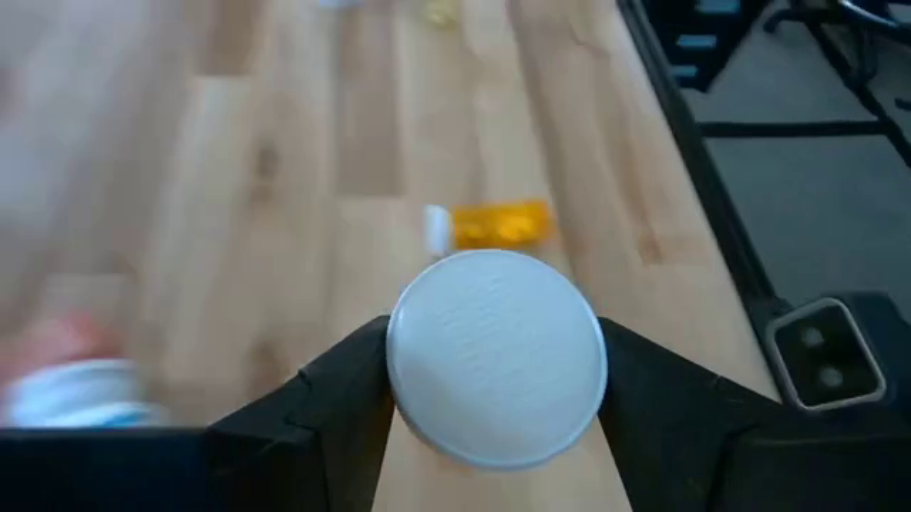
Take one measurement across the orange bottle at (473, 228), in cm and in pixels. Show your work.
Real size ≈ 6.9 cm
Edge pixels: (425, 230), (550, 225)
Size in the image = √((550 − 425)² + (230 − 225)²) = 125 px
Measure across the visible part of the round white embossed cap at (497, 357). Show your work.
Real size ≈ 4.3 cm
Edge pixels: (497, 251), (497, 468)
Size in the image = 468 − 251 = 217 px
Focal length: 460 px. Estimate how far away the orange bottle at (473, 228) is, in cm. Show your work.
Depth = focal length × real size ÷ size in the image = 460 × 6.9 ÷ 125 = 25.4 cm
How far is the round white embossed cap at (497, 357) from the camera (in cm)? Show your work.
Depth = focal length × real size ÷ size in the image = 460 × 4.3 ÷ 217 = 9.1 cm
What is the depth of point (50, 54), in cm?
30.2
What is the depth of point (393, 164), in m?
0.280
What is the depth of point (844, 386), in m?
0.194
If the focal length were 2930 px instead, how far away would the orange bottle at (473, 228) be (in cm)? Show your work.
Depth = focal length × real size ÷ size in the image = 2930 × 6.9 ÷ 125 = 161.7 cm
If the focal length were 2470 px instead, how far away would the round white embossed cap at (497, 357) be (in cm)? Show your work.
Depth = focal length × real size ÷ size in the image = 2470 × 4.3 ÷ 217 = 48.9 cm
